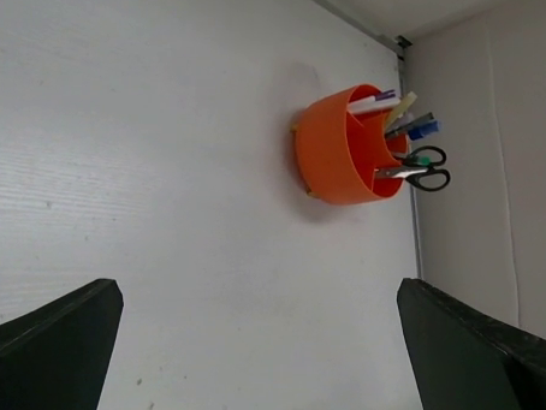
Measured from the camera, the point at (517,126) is 32.1 inches away.
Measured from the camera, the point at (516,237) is 31.6 inches away.
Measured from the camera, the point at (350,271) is 27.1 inches away.
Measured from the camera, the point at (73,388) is 4.4 inches away.
